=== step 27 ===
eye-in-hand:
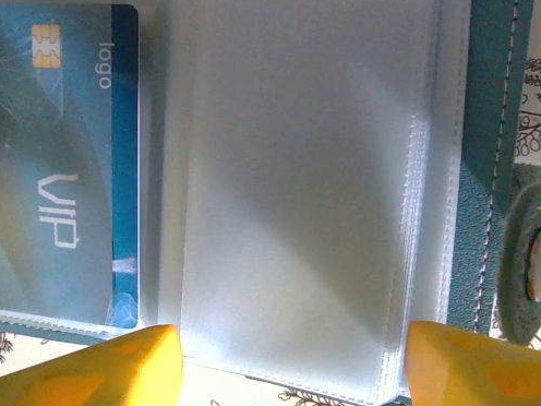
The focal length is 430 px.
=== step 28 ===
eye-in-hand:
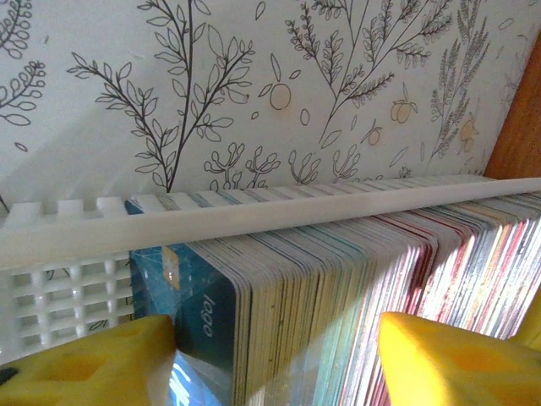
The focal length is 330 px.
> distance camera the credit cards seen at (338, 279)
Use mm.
Approximately 79 millimetres.
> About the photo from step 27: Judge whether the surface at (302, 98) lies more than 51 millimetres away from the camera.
Yes.
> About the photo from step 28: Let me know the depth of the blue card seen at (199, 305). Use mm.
Approximately 75 millimetres.
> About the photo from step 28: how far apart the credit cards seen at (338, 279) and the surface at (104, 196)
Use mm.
Approximately 72 millimetres.
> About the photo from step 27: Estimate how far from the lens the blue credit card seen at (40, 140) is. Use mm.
Approximately 114 millimetres.
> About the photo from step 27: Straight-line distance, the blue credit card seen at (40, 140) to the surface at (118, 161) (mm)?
Approximately 24 millimetres.
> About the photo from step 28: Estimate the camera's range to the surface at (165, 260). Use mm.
Approximately 83 millimetres.
